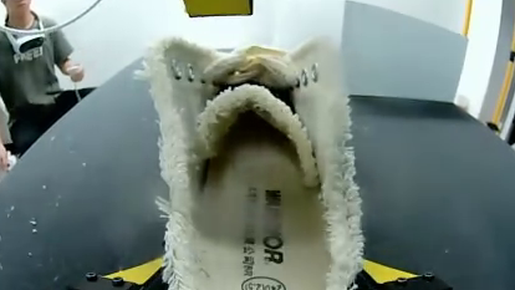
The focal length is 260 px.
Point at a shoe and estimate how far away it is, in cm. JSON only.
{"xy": [259, 235], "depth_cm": 12.0}
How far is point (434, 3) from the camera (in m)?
1.332
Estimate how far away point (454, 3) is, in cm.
131.6
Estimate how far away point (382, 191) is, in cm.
18.6
